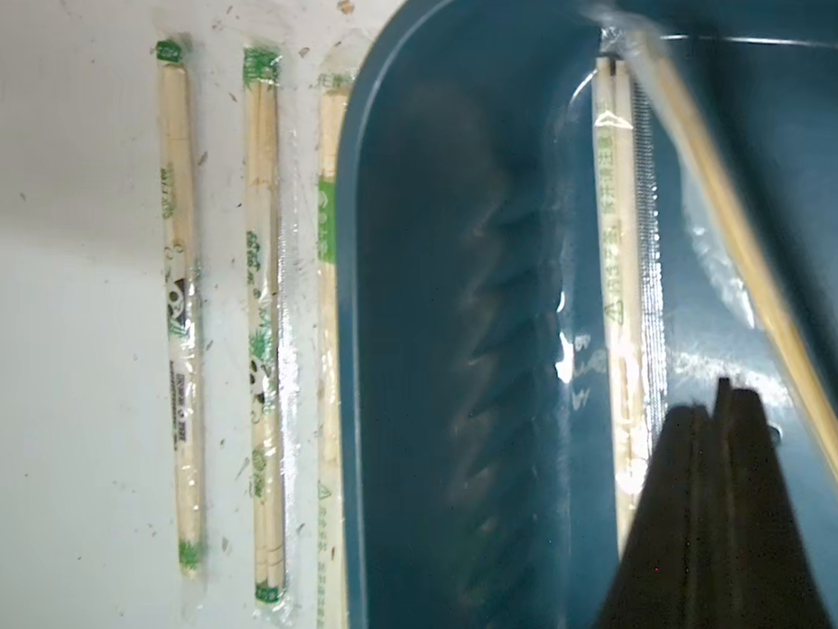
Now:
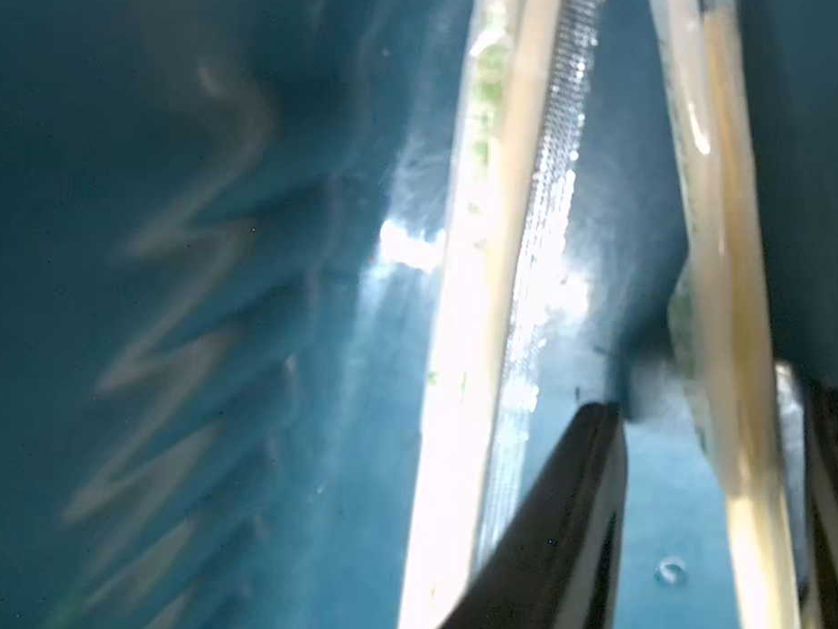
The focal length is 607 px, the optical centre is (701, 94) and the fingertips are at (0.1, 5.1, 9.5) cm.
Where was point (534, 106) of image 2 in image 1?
[629, 144]
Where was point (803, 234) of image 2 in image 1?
[788, 198]
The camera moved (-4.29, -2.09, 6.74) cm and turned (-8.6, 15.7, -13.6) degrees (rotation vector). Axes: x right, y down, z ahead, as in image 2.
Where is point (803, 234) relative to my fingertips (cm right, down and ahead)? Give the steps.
Match in image 1: (788, 198)
Lens distortion: small
Corrected for the turn = (788, 198) rotated by (8.6, -15.7, 13.6) degrees = (606, 104)
Parallax in x = 606 - 803 = -197 px
Pixels from centre = 606 - 701 = -95 px
Depth = (focal length * move right - pixels from centre * move ahead) / parallax = (607 * (-4.29) - (-95) * 6.74) / (-197) = (-2604.03 - (-640.3)) / (-197) = -1963.73 / (-197) = 10.0 cm
Right of the camera ≈ 1.7 cm
Down from the camera ≈ 2.1 cm
From the fingertips = (right, down, depth) - fingertips = (1.7, 2.1, 10.0) - (0.1, 5.1, 9.5) = (1.6, -3.0, 0.5) cm
Would the fingertips close on that exact spot? no
